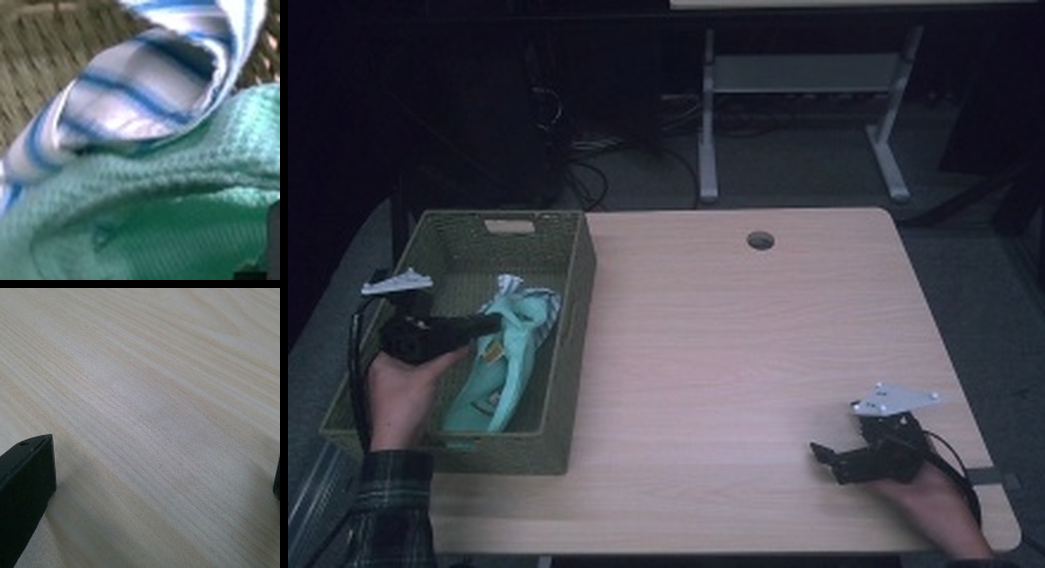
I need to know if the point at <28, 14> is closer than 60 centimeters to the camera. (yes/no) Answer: yes
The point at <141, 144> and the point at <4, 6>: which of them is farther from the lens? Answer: the point at <4, 6>
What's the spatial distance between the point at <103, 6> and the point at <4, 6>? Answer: approximately 5.0 centimeters
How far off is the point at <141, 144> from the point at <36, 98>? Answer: approximately 17.5 centimeters
